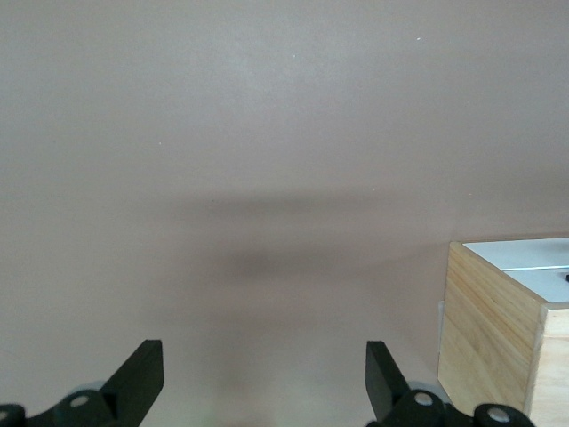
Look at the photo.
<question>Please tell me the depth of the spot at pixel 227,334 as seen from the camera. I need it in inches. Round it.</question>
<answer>22 in.</answer>
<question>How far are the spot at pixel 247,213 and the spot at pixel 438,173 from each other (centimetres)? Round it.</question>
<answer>About 29 cm.</answer>
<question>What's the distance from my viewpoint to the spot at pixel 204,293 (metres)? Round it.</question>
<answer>The camera is 0.54 m from the spot at pixel 204,293.</answer>
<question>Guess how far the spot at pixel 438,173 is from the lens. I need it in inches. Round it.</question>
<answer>Depth: 20 in.</answer>
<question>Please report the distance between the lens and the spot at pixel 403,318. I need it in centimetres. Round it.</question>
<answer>57 cm.</answer>
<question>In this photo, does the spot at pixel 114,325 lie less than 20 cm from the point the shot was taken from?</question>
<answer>no</answer>
